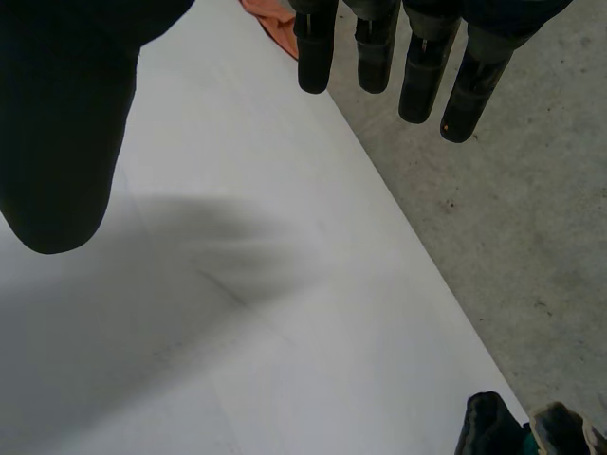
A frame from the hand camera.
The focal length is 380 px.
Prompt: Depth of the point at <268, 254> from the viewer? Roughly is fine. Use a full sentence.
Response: The range from the camera to the point at <268, 254> is 27 centimetres.

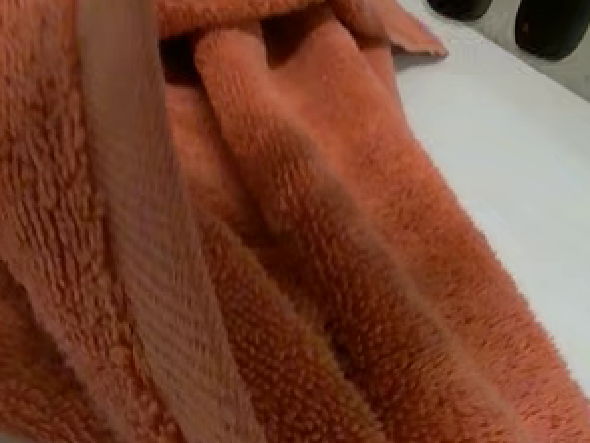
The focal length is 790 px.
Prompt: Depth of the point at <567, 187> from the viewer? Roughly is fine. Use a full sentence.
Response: The range from the camera to the point at <567, 187> is 43 centimetres.

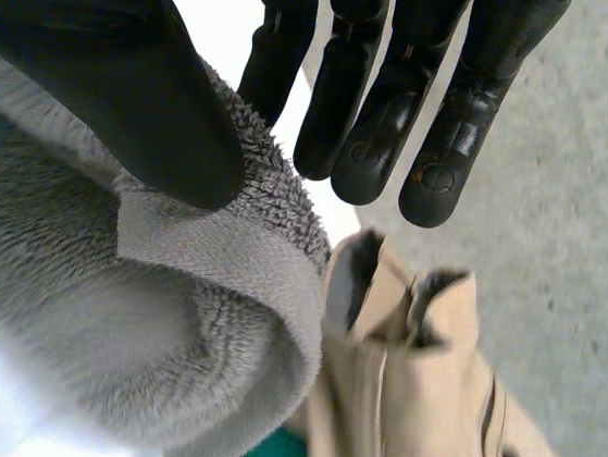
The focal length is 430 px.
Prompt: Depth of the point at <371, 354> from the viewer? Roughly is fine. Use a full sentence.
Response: The range from the camera to the point at <371, 354> is 18 centimetres.

